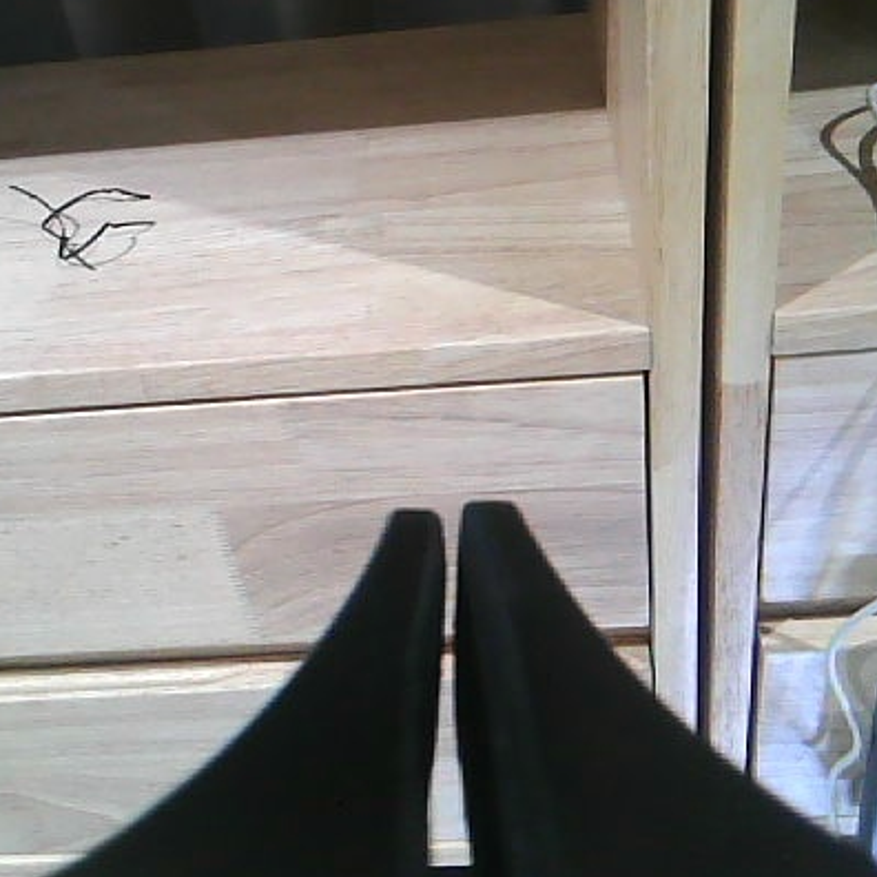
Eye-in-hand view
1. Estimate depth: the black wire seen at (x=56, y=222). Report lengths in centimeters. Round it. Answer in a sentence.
The black wire seen at (x=56, y=222) has a depth from the camera of 48 cm.
